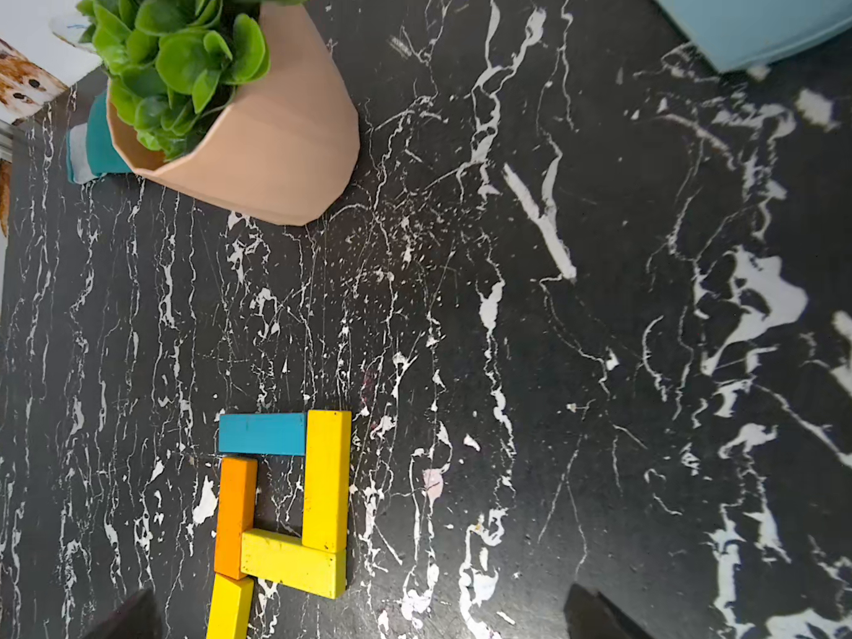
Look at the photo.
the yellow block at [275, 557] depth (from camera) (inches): 12.3
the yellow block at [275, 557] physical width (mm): 33
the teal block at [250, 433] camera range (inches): 13.1
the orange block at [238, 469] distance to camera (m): 0.336
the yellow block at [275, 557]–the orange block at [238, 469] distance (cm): 7.1
